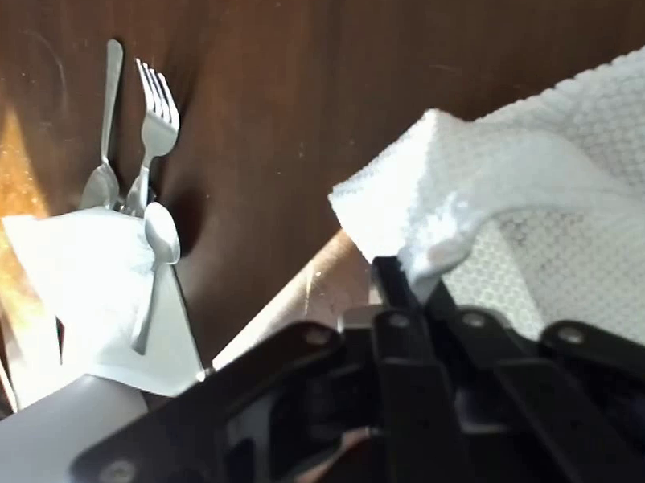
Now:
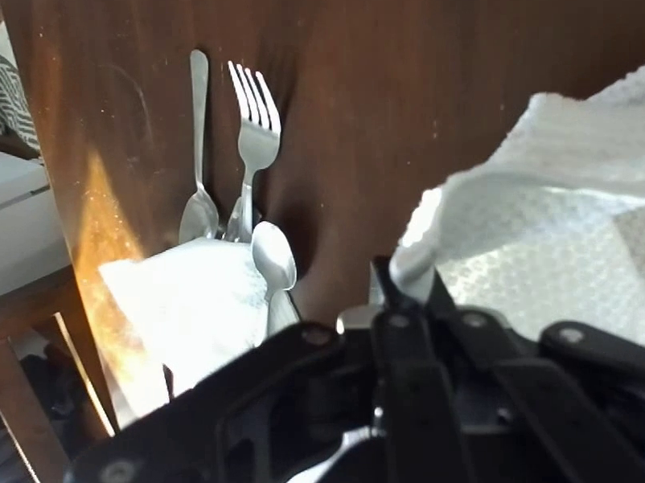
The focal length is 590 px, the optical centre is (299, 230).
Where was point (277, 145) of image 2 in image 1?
[174, 138]
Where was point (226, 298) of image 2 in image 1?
[117, 264]
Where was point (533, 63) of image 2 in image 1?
[377, 112]
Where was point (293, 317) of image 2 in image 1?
[176, 289]
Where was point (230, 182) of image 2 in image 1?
[131, 162]
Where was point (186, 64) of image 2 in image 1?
[104, 50]
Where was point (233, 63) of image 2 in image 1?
[141, 63]
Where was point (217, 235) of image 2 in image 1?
[115, 207]
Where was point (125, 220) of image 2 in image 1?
[35, 178]
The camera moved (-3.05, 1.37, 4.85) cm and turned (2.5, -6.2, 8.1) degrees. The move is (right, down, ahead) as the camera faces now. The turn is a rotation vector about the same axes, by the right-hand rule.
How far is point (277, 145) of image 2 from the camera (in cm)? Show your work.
In image 1: (174, 138)
Lens distortion: small
With the camera's turn undone = (174, 138) rotated by (-2.5, 6.2, -8.1) degrees = (230, 179)
Parallax in x = 230 − 277 = -47 px
Pixels from centre = 230 − 299 = -69 px
Depth = (focal length × move right − pixels from centre × move ahead) / parallax = (590 × (-3.05) − (-69) × 4.85) / (-47) = (-1799.5 − (-334.65)) / (-47) = -1464.85 / (-47) = 31.2 cm
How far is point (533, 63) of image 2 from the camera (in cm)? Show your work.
In image 1: (377, 112)
Lens distortion: small
With the camera's turn undone = (377, 112) rotated by (-2.5, 6.2, -8.1) degrees = (426, 122)
Parallax in x = 426 − 533 = -107 px
Pixels from centre = 426 − 299 = 127 px
Depth = (focal length × move right − pixels from centre × move ahead) / parallax = (590 × (-3.05) − 127 × 4.85) / (-107) = (-1799.5 − 615.95) / (-107) = -2415.45 / (-107) = 22.6 cm
